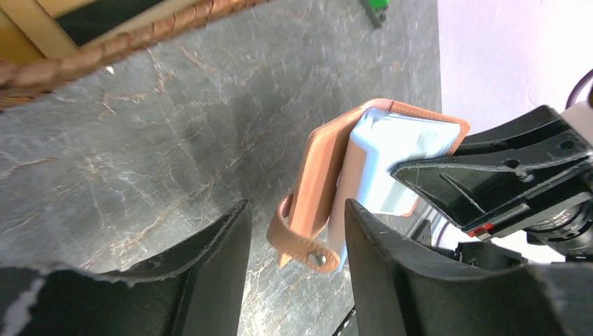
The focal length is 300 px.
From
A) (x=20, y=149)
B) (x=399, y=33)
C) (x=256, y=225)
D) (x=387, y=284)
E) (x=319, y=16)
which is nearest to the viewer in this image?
(x=387, y=284)

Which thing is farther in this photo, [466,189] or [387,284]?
[466,189]

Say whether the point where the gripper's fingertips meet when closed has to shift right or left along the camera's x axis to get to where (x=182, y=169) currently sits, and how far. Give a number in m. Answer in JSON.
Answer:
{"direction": "left", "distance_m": 0.069}

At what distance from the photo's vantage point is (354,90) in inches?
13.48

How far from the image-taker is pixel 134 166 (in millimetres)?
158

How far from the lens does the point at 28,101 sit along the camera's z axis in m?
0.122

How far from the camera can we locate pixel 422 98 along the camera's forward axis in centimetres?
53.8

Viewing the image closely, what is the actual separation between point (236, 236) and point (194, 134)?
0.323ft

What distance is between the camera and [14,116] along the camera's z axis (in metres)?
0.121

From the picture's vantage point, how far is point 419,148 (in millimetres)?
218

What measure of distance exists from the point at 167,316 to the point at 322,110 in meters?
0.255

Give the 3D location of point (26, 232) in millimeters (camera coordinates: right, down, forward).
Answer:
(-115, 27, 125)

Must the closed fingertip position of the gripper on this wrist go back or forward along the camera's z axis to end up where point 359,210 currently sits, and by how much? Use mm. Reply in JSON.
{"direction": "back", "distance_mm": 26}

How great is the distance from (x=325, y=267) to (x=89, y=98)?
14.1 centimetres

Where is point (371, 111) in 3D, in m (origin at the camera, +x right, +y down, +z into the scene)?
(0.047, -0.038, 0.202)

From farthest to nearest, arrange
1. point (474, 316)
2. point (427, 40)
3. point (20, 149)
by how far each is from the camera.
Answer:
point (427, 40) > point (20, 149) > point (474, 316)

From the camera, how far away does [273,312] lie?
9.84 inches

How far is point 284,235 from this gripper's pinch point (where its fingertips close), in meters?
0.019

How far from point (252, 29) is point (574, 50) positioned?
2.014 feet

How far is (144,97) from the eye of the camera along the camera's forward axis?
0.161 m

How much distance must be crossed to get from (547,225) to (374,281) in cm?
23.1

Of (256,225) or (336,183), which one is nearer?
(336,183)

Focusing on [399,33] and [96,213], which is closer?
[96,213]

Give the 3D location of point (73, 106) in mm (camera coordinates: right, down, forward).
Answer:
(-104, -29, 136)

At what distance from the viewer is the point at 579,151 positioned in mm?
191

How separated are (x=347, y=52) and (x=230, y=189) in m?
0.207

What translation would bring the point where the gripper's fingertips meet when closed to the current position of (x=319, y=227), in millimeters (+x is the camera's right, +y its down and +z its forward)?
(14, 18, 42)
